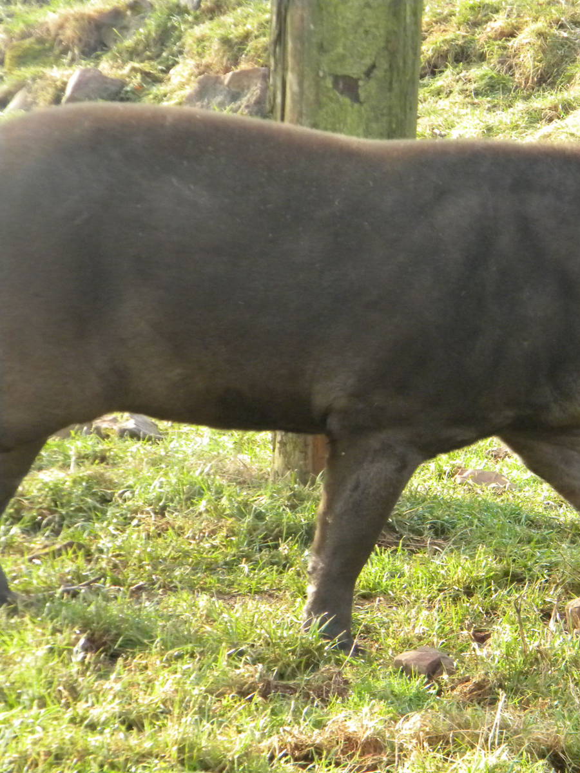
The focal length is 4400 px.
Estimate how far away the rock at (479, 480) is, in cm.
897.0
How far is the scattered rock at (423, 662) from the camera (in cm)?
723.0
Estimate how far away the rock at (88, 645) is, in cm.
733.0
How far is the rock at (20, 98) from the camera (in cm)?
1250.0
